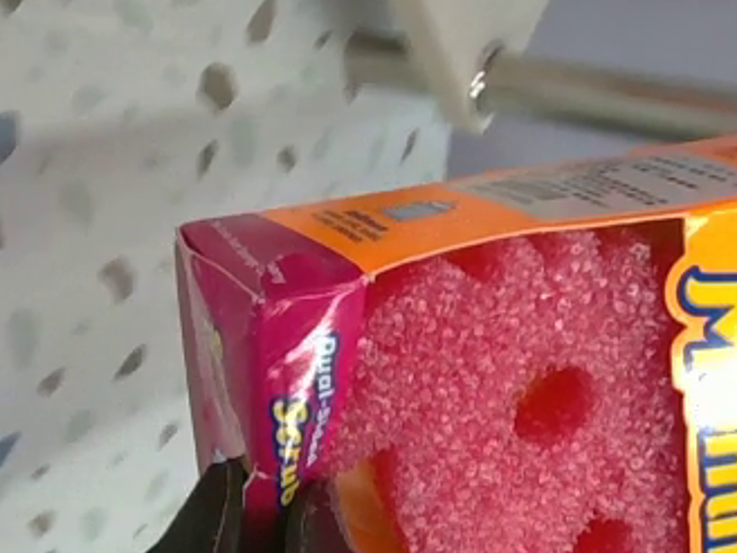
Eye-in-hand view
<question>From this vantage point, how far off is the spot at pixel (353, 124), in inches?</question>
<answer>16.5 inches</answer>
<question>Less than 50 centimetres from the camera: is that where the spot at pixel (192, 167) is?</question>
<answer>Yep</answer>
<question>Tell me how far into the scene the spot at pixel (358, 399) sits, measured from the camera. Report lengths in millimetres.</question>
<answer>130 millimetres</answer>
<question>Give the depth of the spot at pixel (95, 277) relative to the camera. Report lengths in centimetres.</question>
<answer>30.0 centimetres</answer>
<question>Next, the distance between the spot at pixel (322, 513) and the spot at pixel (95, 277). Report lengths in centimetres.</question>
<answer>20.6 centimetres</answer>
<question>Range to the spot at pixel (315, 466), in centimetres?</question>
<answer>12.5 centimetres</answer>
